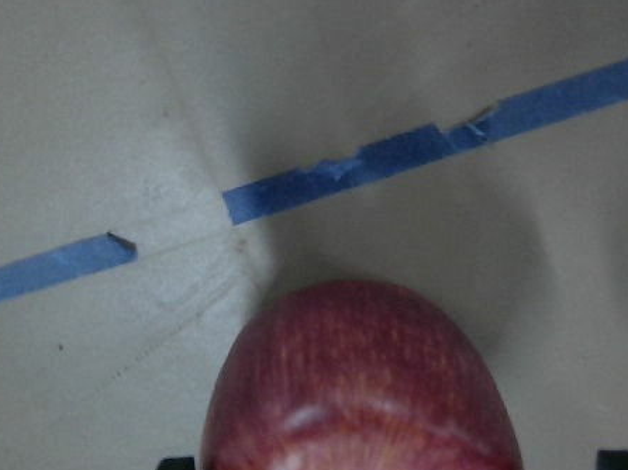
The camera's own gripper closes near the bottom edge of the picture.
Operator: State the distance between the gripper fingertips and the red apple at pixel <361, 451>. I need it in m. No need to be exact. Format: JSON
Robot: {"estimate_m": 0.04}
